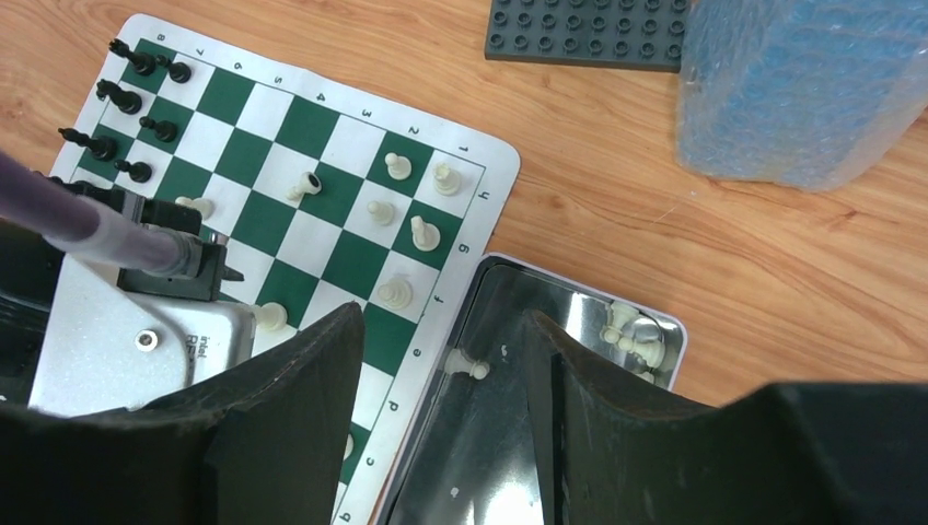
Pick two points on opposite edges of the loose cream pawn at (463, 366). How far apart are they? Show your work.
Actual span ≈ 2.7 cm
Edges: (446, 358), (484, 377)
Span in pixels = sqrt((484 - 446)^2 + (377 - 358)^2) = 42 px
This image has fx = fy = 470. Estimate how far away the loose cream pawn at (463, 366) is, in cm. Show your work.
Depth = focal length * actual span / span in pixels = 470 * 2.7 / 42 = 30.2 cm
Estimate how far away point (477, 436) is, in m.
0.287
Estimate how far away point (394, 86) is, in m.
0.329
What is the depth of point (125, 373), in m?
0.118
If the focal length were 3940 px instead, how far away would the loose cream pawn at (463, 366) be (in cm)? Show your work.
Depth = focal length * actual span / span in pixels = 3940 * 2.7 / 42 = 253.3 cm
